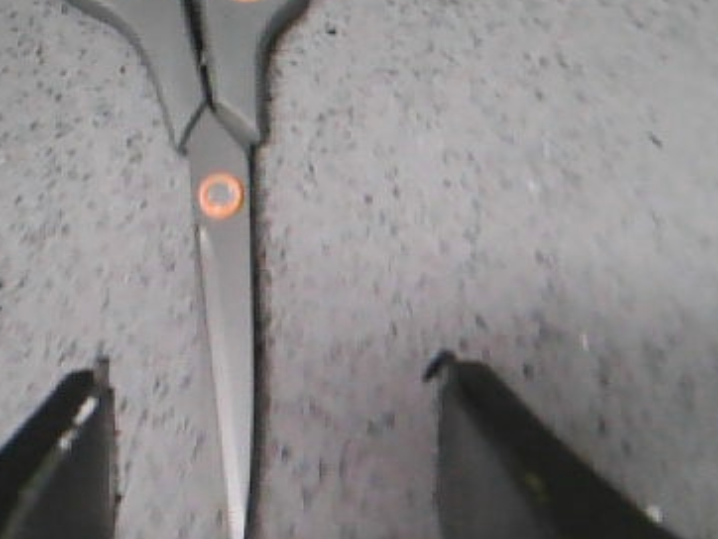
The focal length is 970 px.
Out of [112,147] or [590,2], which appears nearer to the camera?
[112,147]

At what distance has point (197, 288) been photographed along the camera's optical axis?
0.24 m

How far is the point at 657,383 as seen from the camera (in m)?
0.25

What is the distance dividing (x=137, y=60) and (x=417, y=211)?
0.284 ft

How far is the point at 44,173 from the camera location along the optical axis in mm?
246

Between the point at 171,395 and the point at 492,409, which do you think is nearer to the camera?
the point at 492,409

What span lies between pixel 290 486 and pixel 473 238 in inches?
3.02

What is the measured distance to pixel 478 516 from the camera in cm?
10.2

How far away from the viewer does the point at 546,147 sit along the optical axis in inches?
10.31

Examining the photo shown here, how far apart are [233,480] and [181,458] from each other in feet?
0.04

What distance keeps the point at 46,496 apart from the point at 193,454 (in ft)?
0.48

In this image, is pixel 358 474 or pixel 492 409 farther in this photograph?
pixel 358 474

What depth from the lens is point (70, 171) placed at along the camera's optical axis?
0.810 feet

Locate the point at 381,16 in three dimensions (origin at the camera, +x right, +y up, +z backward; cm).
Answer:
(0.7, 7.1, -26.9)

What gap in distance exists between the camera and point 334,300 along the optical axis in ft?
0.80

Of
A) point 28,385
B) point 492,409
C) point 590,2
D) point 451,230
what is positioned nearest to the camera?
point 492,409

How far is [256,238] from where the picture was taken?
24.7cm

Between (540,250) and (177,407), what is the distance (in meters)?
0.10

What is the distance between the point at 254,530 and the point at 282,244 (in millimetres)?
68

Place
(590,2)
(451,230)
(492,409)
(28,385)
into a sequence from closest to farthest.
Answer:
(492,409)
(28,385)
(451,230)
(590,2)

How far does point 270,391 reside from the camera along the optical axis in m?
0.24

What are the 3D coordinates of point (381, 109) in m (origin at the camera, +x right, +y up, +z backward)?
(0.006, 0.043, -0.261)

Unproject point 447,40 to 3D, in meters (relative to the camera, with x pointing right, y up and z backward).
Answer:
(0.025, 0.064, -0.269)
